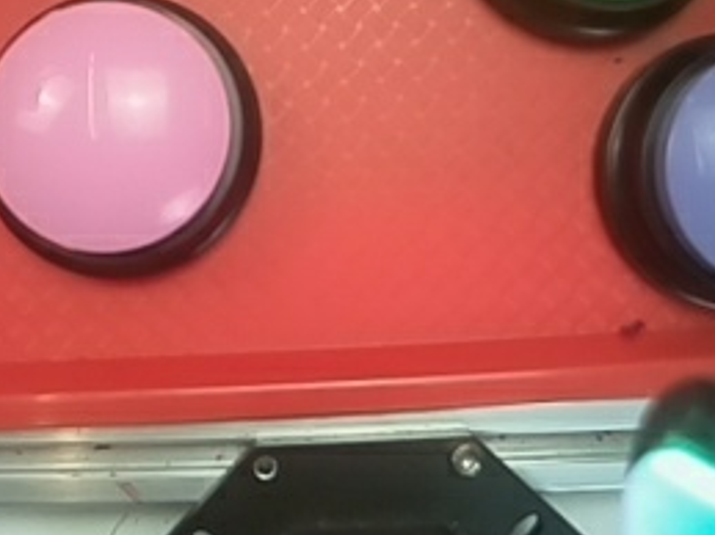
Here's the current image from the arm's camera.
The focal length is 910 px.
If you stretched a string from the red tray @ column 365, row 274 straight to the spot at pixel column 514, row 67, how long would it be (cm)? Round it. 8
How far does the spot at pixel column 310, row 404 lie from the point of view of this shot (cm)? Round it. 28
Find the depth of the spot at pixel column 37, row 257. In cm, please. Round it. 28
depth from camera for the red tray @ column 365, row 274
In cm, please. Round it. 29
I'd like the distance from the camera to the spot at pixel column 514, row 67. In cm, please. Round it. 30
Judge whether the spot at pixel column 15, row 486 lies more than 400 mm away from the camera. no
